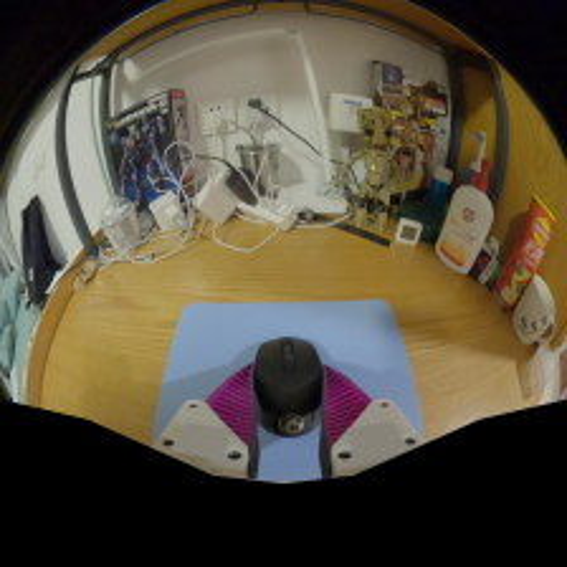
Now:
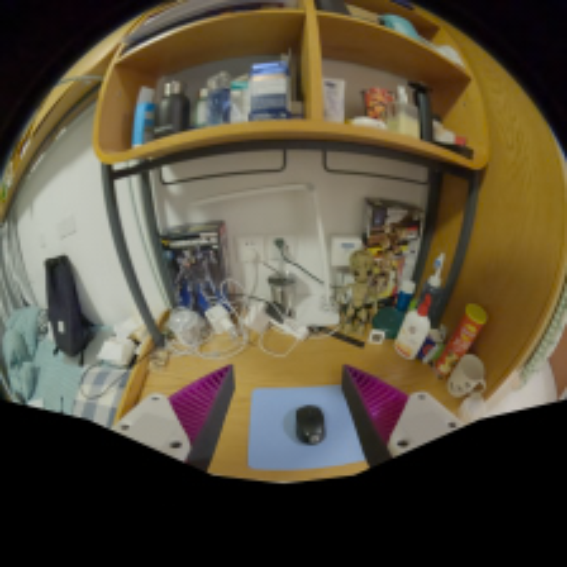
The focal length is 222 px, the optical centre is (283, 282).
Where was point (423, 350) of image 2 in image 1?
[479, 262]
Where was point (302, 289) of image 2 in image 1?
[291, 172]
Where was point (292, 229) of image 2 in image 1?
[273, 87]
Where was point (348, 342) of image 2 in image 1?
[362, 237]
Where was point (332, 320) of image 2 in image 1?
[336, 207]
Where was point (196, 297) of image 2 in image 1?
[142, 187]
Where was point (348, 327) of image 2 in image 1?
[361, 215]
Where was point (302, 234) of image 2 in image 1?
[287, 92]
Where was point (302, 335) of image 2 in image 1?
[285, 219]
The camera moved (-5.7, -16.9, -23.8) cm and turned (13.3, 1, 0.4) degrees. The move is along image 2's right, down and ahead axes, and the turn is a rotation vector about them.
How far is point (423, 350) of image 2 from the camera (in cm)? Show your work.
In image 1: (479, 262)
Lens distortion: too large to triangulate
Estimated depth ~ 52.6 cm
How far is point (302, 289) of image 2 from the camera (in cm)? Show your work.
In image 1: (291, 172)
Lens distortion: too large to triangulate
Estimated depth ~ 76.1 cm
